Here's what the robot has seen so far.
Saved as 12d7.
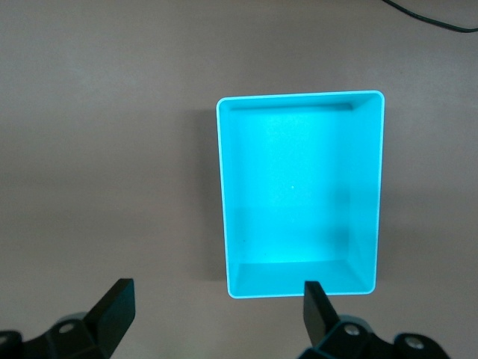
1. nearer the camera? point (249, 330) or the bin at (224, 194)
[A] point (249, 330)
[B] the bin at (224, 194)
[B]
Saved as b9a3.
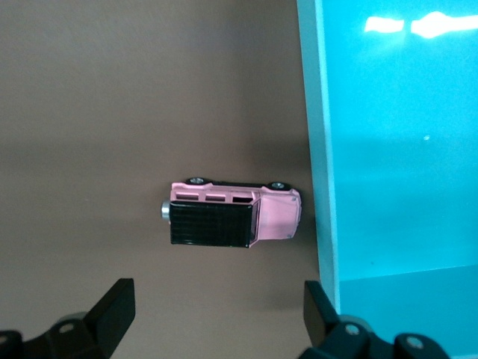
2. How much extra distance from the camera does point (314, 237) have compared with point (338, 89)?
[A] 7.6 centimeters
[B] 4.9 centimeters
[B]
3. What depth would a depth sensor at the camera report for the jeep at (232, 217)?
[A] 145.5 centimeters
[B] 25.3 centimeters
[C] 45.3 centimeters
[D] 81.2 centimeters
[B]
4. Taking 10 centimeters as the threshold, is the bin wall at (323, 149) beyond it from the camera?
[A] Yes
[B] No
[A]
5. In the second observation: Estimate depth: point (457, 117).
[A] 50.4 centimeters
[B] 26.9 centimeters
[B]
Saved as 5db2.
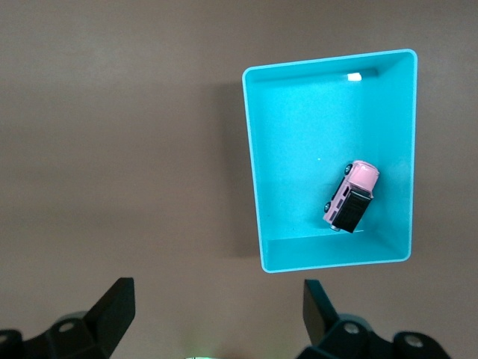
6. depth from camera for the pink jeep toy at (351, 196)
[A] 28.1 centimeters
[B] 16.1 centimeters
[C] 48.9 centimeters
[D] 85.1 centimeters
[C]
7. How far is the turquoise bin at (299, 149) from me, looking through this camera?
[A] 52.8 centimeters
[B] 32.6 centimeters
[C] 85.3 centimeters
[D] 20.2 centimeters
[A]
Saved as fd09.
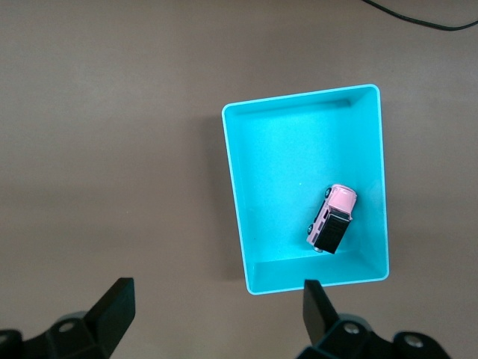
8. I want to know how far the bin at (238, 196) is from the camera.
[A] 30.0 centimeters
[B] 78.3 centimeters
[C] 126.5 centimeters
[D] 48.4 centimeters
[D]
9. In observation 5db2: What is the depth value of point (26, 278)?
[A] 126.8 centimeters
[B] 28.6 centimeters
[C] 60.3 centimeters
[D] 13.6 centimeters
[C]
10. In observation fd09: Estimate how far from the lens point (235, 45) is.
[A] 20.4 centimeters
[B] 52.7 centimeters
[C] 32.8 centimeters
[B]
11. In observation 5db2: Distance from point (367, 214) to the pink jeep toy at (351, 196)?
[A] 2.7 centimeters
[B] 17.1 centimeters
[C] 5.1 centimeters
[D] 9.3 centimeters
[D]
